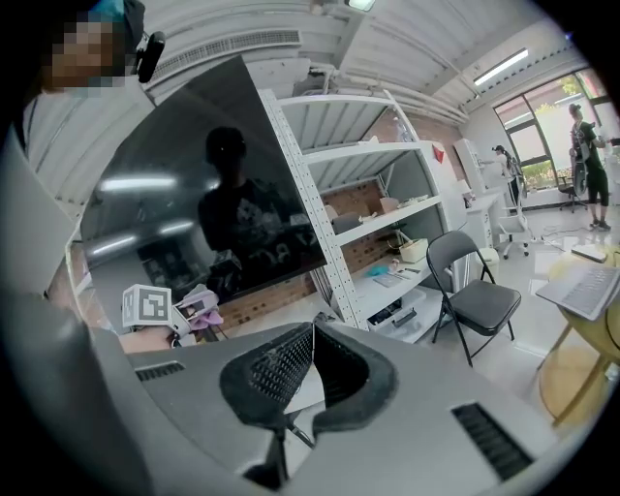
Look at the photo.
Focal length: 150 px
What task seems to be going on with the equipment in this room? Possibly testing or recording with a gripper.
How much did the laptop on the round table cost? Can't tell from the photo.
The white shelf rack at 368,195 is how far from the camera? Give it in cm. 148.1
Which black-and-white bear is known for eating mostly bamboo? The giant panda.
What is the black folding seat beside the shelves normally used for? It is used for sitting on and can be folded away for storage.
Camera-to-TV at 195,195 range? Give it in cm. 28.5
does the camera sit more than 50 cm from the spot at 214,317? no
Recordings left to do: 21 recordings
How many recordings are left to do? 21 recordings
